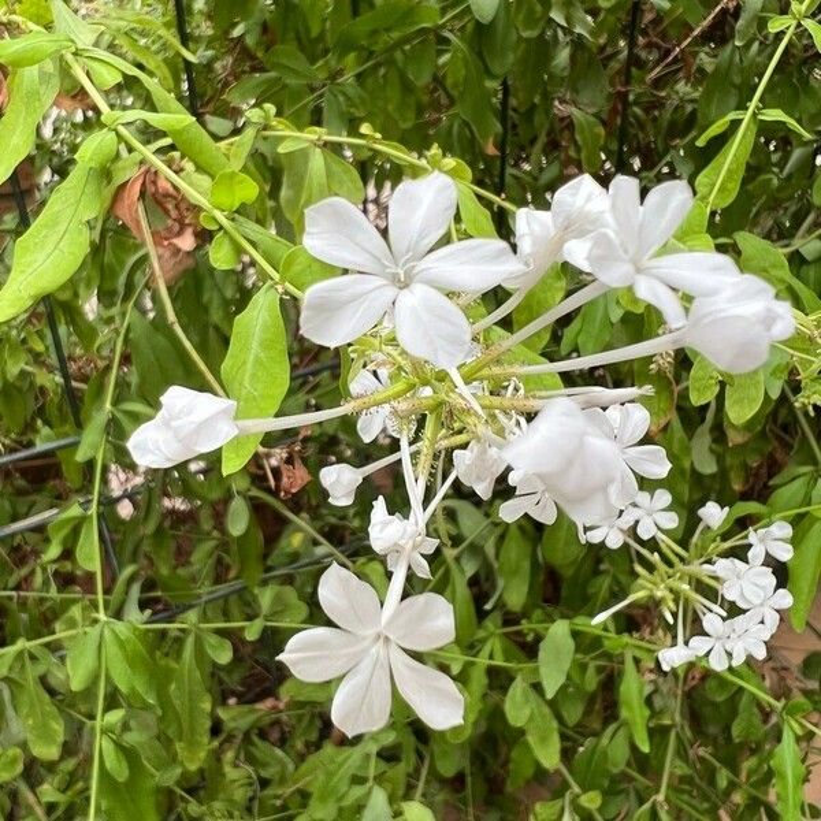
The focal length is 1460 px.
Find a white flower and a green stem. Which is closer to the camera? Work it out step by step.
White flower: at (398, 271), depth ~ 17.8 cm
Green stem: at (178, 179), depth ~ 22.4 cm
Depths: 17.8 < 22.4
Closer: white flower
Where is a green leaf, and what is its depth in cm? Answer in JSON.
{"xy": [255, 370], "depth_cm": 21.0}
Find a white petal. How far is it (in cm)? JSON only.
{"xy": [468, 266], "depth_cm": 17.5}
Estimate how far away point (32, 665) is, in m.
0.327
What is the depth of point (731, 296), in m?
0.166
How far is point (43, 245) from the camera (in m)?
0.219
